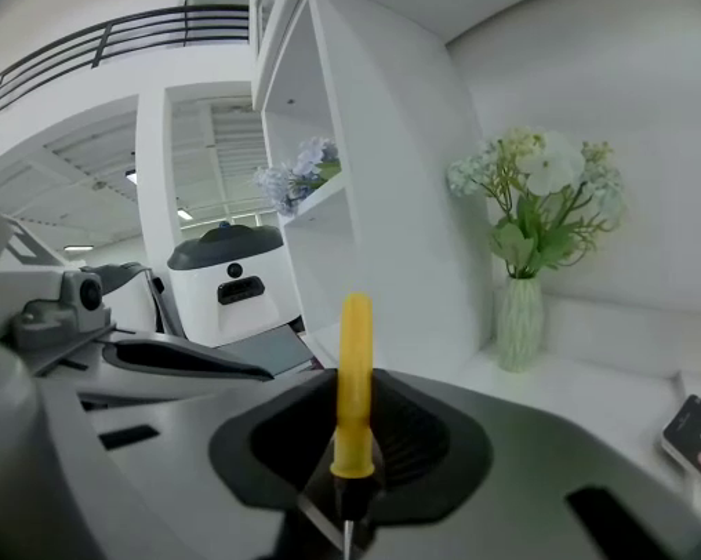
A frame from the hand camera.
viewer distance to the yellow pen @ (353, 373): 109 mm
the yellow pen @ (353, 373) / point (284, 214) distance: 246 mm
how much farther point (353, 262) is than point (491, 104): 255 mm
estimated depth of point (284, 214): 283 mm
